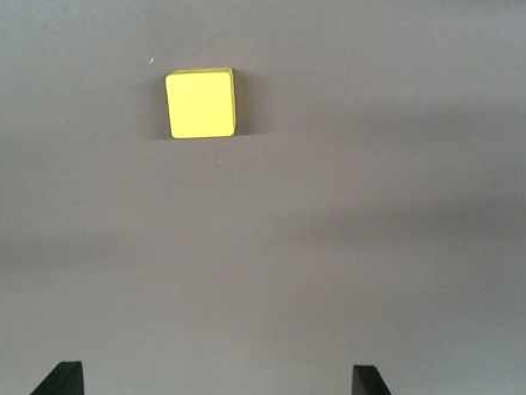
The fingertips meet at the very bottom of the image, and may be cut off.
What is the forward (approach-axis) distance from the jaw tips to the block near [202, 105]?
8.1 in
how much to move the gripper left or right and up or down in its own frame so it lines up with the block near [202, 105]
left by 1.0 in, then up by 4.6 in
